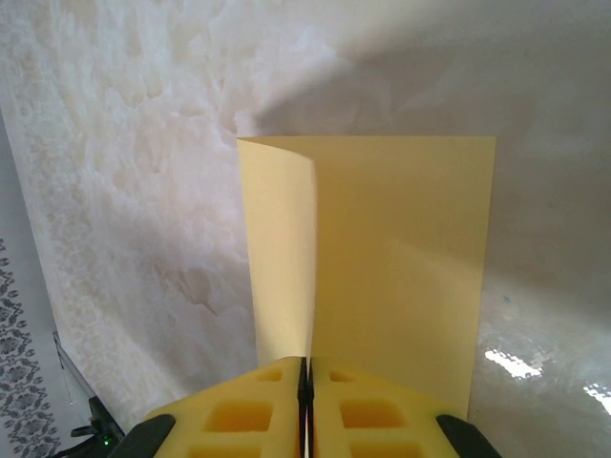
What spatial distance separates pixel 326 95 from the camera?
12.9cm

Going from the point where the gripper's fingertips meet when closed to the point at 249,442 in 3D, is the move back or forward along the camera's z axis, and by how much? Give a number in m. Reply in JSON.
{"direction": "back", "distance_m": 0.036}

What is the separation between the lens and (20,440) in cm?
68.7

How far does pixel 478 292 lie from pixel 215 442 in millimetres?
82

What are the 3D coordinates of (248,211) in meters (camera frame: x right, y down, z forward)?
(-0.026, -0.010, 0.172)

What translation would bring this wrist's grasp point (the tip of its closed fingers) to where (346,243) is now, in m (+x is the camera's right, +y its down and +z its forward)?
(0.012, -0.032, 0.028)

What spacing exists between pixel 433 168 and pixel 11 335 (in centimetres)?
79.7

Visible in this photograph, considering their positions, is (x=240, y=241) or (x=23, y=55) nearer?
(x=240, y=241)

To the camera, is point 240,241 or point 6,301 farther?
point 6,301

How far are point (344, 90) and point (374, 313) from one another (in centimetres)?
7.5

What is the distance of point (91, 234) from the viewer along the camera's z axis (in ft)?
1.21

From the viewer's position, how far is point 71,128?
33.3cm

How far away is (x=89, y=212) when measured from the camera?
354 millimetres

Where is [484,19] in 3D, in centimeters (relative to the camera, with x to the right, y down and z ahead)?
(4.4, -5.2, 9.1)

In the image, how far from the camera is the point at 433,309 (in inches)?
4.52

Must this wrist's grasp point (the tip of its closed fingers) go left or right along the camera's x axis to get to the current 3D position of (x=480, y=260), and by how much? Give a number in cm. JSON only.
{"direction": "right", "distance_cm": 4.8}

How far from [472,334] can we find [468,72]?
74 mm

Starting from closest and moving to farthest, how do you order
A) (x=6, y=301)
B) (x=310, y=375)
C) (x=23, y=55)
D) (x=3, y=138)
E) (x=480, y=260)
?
(x=310, y=375) → (x=480, y=260) → (x=23, y=55) → (x=3, y=138) → (x=6, y=301)

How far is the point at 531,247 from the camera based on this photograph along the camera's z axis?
0.10 metres

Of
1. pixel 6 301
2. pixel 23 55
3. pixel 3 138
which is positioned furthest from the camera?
pixel 6 301

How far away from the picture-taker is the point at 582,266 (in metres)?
0.09

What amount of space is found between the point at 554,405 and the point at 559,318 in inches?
1.02

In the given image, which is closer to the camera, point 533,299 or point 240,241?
point 533,299

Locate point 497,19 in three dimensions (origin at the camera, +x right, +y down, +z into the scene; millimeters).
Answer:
(46, -51, 89)

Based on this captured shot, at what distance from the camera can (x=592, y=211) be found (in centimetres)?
8.5

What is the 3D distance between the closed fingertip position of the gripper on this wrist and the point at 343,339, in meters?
0.04

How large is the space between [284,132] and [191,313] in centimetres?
15.2
